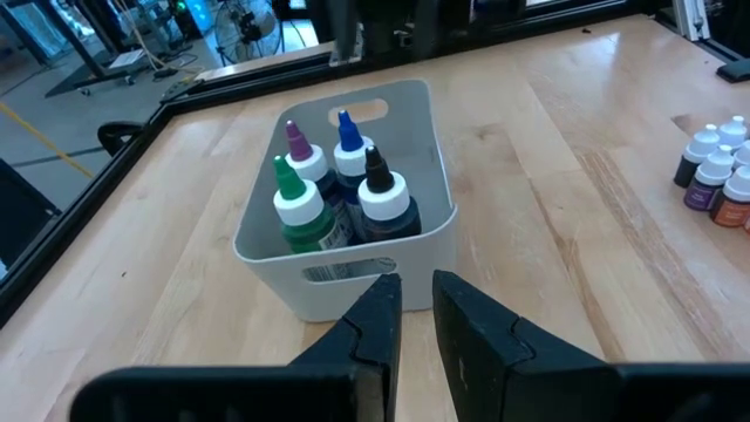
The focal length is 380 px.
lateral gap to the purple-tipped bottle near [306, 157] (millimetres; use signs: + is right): -57
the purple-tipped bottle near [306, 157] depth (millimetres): 245
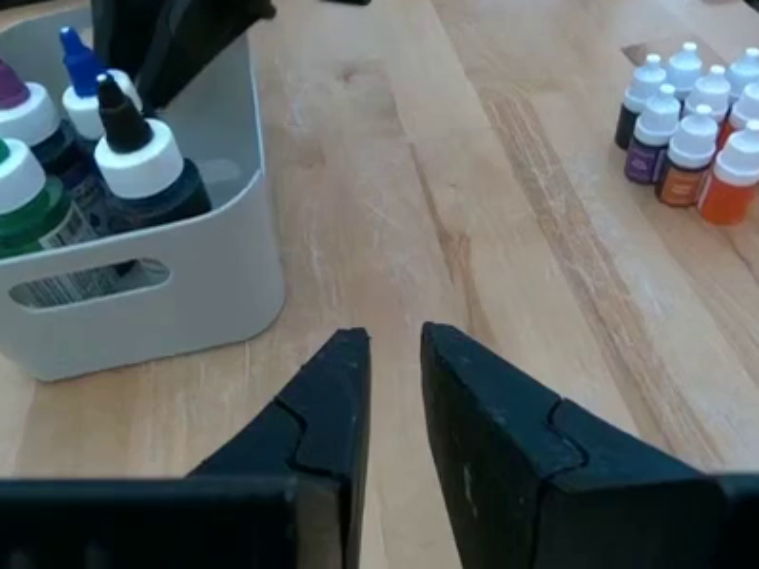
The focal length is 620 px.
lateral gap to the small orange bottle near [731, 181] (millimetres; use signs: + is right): +155
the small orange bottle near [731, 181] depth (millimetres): 254
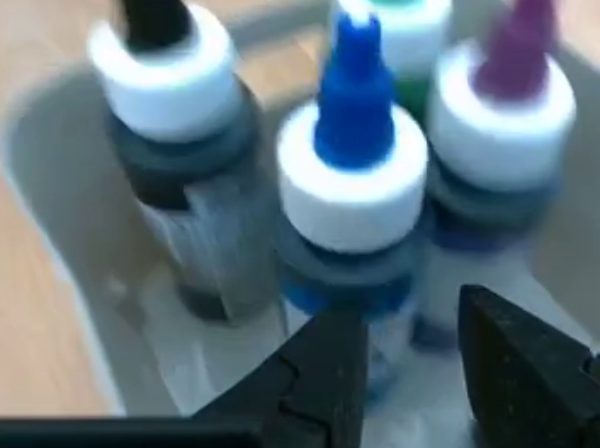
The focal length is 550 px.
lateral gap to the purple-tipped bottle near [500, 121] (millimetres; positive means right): +16
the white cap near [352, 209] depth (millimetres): 96
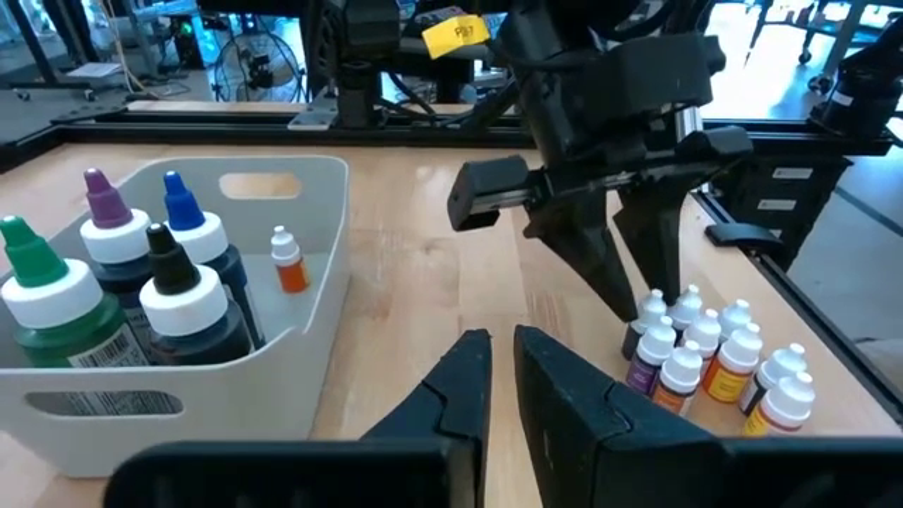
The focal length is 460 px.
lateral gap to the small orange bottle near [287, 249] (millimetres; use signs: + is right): -122
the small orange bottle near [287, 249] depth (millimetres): 301
